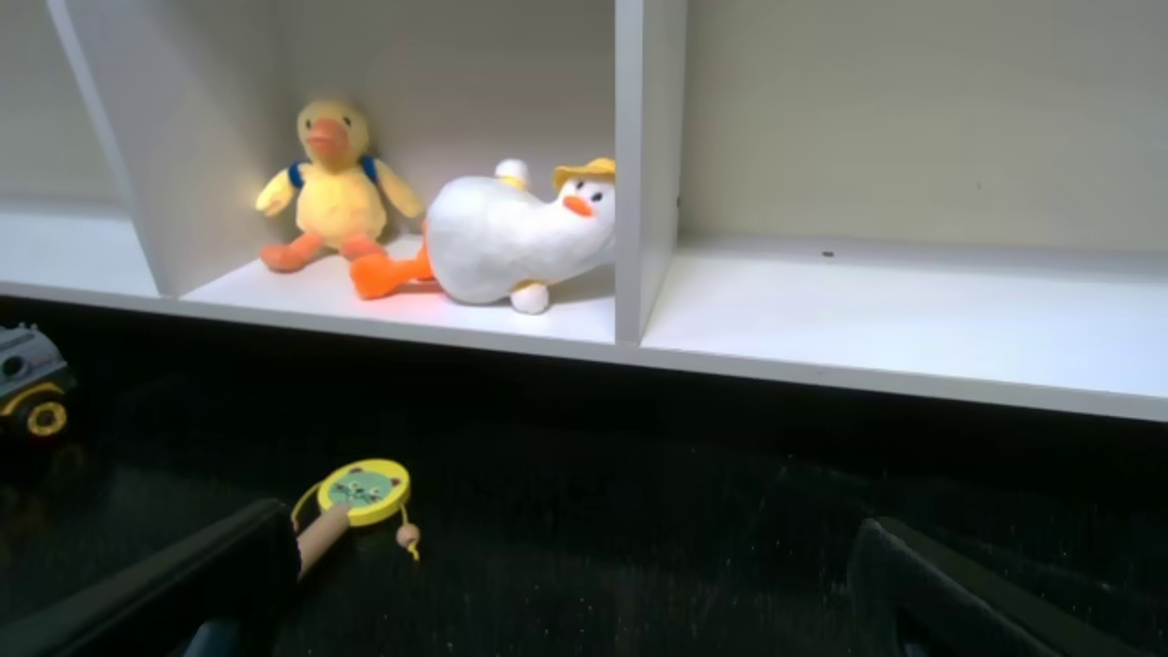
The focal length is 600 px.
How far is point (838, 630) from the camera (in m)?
0.267
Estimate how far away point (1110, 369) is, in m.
0.291
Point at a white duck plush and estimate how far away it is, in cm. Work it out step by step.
Position in the image: (508, 245)
Edge pixels: (482, 177), (482, 302)
Apparent span = 302 - 177 = 125 px
True span ≈ 7.4 cm
Distance = focal length · true span / apparent span = 600 · 7.4 / 125 = 35.5 cm
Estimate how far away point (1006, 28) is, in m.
0.382
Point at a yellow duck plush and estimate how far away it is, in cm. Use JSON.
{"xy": [338, 179], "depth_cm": 44.2}
